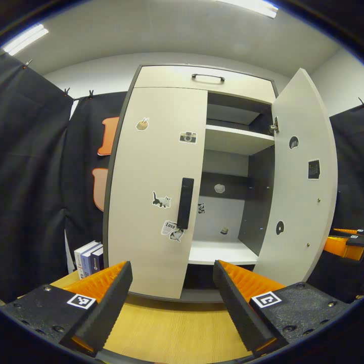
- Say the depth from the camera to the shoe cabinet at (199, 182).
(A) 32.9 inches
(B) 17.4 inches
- B
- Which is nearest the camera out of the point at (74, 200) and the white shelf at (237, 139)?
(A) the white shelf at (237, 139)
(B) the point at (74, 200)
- A
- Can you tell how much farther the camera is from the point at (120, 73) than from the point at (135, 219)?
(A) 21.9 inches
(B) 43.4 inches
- A
